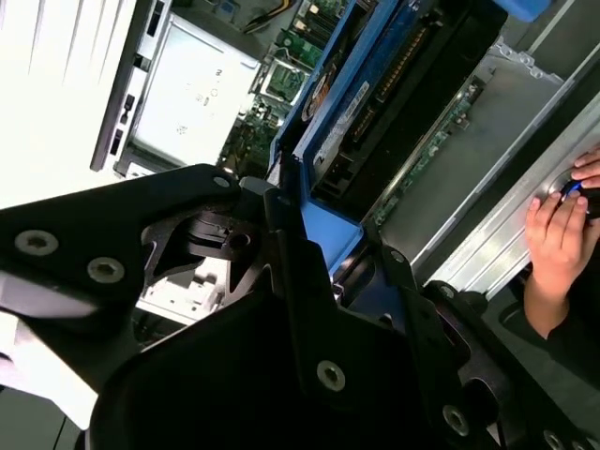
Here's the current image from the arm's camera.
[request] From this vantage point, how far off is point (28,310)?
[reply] 0.062 meters.
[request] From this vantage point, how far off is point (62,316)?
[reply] 0.063 meters.
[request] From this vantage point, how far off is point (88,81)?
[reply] 0.299 meters.
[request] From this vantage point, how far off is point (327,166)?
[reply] 0.132 meters.
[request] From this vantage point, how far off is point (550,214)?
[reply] 0.534 meters.
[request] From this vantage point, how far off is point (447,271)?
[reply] 0.622 meters.
